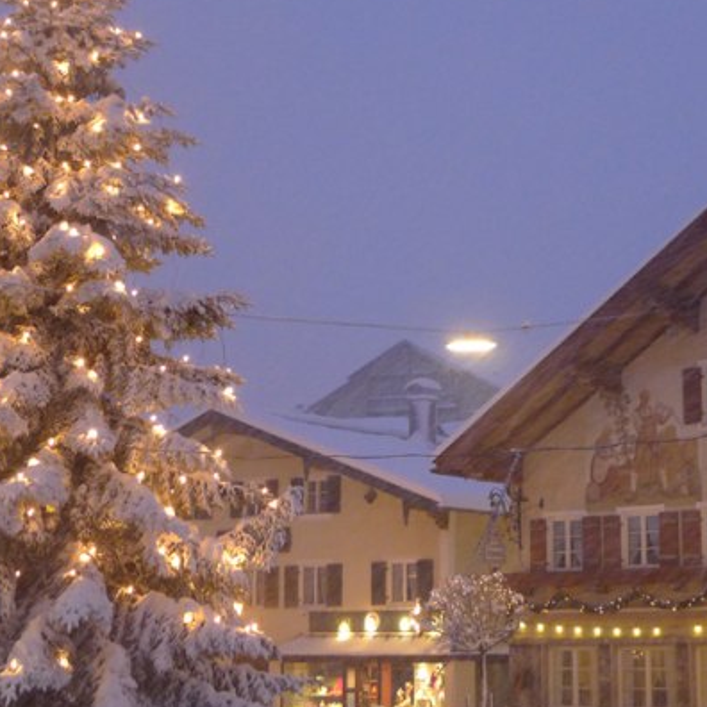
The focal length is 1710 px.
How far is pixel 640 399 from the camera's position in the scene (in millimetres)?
38022

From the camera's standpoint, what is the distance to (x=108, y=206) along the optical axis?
62.9 ft

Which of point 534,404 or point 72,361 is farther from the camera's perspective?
point 534,404

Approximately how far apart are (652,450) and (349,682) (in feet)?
37.7

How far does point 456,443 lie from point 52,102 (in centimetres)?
2043

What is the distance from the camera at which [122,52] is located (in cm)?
2030

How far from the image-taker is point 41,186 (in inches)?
763

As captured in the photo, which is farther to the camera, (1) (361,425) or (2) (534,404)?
(1) (361,425)

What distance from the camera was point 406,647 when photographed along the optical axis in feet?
141

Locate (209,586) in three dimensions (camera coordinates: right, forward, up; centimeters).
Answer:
(-159, 1893, -257)

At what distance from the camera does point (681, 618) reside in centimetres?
3644

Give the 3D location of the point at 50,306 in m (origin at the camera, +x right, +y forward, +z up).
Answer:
(-3.41, 19.17, 0.53)

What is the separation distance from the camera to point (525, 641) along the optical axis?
38688mm

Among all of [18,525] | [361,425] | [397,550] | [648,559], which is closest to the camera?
[18,525]

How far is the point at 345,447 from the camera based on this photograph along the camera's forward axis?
47.5m

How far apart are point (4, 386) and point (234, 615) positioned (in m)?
3.74

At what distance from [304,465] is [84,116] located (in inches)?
1057

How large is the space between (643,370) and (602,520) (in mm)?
3426

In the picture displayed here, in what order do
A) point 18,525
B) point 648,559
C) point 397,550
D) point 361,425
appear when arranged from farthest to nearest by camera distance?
point 361,425, point 397,550, point 648,559, point 18,525

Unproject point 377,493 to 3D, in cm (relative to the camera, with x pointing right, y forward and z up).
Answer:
(63, 4504, -367)

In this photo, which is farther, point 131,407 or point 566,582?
point 566,582

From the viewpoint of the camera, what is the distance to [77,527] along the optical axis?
1850 centimetres

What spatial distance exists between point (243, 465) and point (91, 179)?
28212mm
